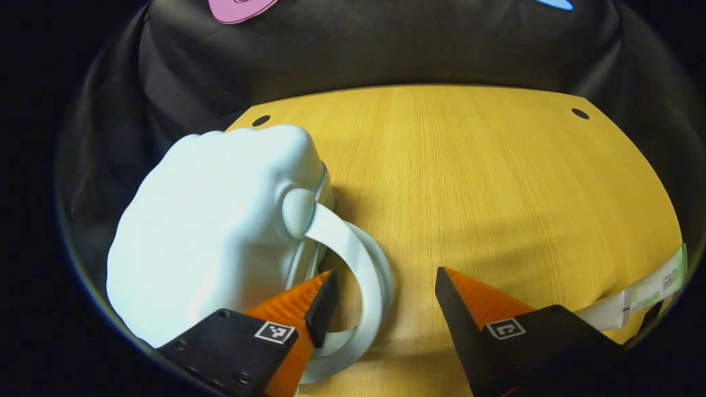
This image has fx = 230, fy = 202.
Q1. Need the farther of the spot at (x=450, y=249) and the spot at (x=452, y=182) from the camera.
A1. I think the spot at (x=452, y=182).

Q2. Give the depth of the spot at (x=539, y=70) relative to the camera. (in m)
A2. The depth is 0.345 m.

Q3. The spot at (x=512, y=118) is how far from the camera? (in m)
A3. It's roughly 0.357 m from the lens.

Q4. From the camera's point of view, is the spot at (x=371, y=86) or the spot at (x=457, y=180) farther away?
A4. The spot at (x=371, y=86).

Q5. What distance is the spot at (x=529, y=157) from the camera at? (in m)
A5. Roughly 0.285 m from the viewpoint.

